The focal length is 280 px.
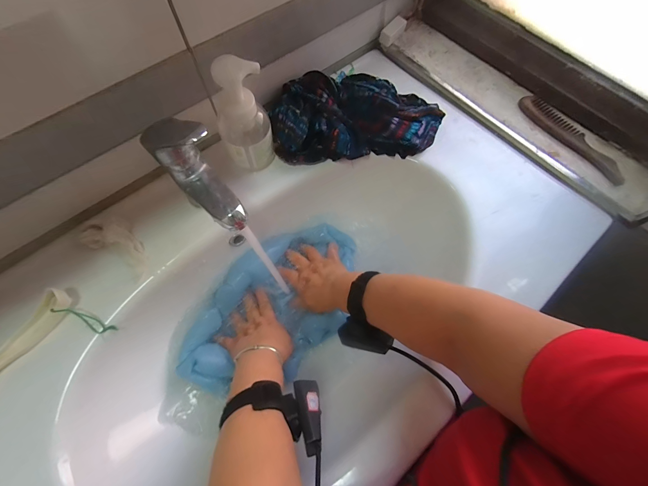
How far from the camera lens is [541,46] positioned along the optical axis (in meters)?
0.426

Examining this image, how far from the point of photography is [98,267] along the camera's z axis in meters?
0.370

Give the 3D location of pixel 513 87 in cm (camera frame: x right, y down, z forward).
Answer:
(32.2, -26.4, 47.7)

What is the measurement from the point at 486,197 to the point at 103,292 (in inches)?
22.15

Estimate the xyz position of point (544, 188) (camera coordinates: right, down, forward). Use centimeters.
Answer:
(32.8, -8.1, 41.8)

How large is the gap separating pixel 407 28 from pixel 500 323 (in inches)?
21.72

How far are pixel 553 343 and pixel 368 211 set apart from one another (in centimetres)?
35.1

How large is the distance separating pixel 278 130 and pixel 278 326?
11.40 inches

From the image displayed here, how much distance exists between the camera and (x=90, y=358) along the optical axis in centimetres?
34.4

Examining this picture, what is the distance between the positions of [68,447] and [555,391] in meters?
0.463

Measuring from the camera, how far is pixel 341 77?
496mm

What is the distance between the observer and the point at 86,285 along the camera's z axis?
36.2 centimetres

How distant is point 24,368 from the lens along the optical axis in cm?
33.9

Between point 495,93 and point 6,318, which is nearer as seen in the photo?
point 6,318

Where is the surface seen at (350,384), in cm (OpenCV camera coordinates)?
(3.7, 20.1, 40.0)

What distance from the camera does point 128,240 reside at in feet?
1.235

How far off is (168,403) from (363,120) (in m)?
0.491

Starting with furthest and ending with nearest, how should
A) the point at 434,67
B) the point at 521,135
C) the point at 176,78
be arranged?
1. the point at 434,67
2. the point at 521,135
3. the point at 176,78

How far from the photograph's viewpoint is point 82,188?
1.438 ft

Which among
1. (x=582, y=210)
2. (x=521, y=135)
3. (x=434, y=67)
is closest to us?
(x=582, y=210)

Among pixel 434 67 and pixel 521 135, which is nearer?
pixel 521 135

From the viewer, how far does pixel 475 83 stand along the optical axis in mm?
476
